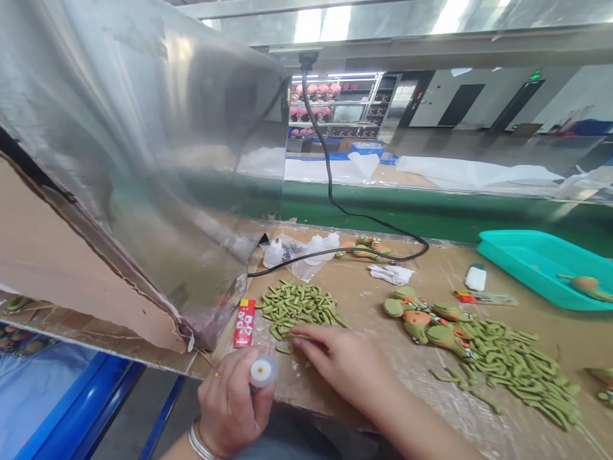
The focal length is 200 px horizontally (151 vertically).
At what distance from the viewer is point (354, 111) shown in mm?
4541

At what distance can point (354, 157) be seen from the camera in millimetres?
1039

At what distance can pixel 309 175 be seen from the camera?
3.054 feet

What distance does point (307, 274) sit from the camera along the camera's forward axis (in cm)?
41.5

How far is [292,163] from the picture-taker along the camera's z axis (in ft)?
3.267

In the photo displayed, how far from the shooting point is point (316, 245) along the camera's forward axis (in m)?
0.410

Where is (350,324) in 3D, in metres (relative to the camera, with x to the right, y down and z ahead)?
(0.065, 0.198, 0.349)

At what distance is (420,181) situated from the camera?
1004 mm

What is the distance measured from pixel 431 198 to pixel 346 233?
0.473 m

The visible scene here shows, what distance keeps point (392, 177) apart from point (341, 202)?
1.491ft

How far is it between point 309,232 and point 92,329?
48.2cm

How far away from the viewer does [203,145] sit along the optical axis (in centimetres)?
32.3

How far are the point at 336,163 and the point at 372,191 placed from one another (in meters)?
0.264

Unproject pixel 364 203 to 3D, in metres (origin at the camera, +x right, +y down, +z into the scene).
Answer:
(0.186, -0.123, 0.732)

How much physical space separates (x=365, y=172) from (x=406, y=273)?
69.5 cm

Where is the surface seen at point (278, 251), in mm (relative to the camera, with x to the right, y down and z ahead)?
(-56, 56, 386)

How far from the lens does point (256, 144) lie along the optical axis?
0.366 meters
